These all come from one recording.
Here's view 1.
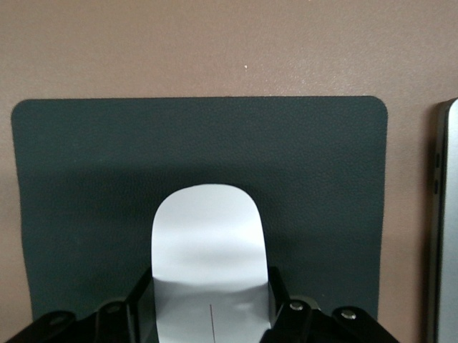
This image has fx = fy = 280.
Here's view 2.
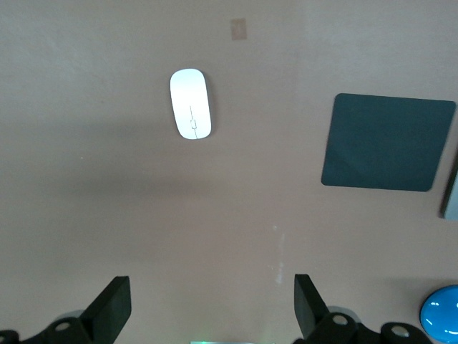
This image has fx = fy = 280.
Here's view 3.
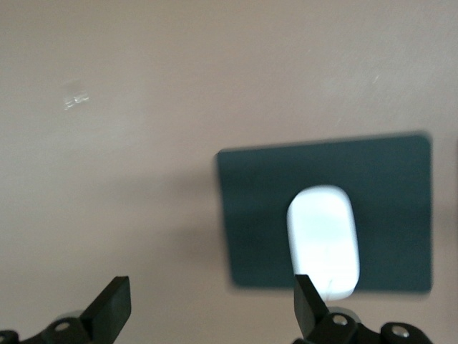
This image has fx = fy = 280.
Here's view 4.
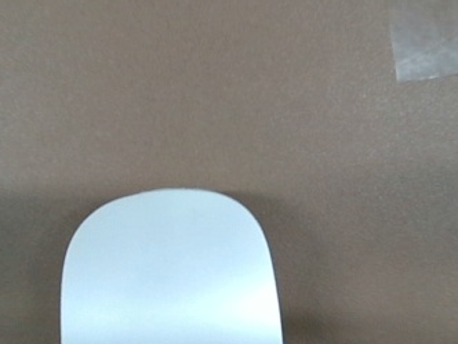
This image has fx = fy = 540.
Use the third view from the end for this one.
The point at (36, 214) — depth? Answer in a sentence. The camera is 528mm from the point at (36, 214).
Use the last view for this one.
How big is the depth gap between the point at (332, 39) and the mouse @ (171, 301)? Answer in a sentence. Depth difference is 22mm.
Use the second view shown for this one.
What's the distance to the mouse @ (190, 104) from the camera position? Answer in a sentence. I'd estimate 454mm.
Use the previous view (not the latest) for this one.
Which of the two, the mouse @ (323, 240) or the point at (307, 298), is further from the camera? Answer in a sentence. It's the mouse @ (323, 240).
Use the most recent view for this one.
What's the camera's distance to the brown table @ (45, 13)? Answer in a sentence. It's roughly 164mm from the lens.
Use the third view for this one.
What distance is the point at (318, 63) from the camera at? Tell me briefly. 260mm from the camera.
